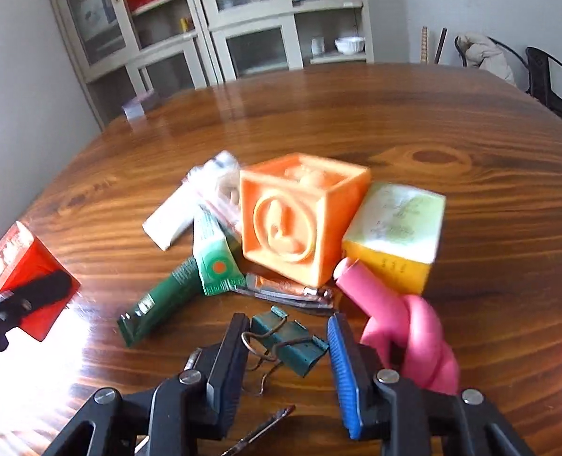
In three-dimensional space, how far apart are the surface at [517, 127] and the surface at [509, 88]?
0.239 meters
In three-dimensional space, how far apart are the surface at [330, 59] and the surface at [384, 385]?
1.669 meters
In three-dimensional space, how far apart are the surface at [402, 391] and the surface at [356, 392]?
0.013 meters
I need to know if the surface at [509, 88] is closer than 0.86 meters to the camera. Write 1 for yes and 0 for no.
1
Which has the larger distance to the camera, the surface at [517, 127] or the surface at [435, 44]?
the surface at [435, 44]
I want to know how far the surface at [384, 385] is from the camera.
0.069 meters
